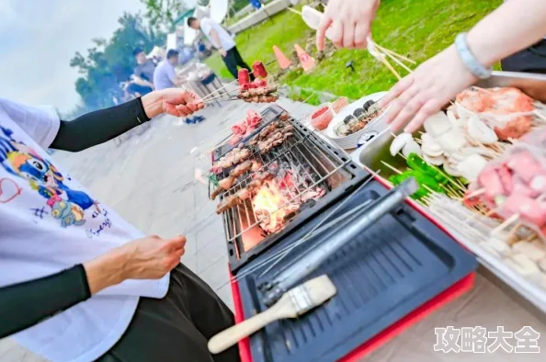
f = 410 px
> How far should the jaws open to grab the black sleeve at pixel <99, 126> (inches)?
2.9 in
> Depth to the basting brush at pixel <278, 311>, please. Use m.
0.579 m
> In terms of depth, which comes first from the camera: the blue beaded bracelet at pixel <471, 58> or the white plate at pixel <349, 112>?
The blue beaded bracelet
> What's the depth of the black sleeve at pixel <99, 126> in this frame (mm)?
972 mm
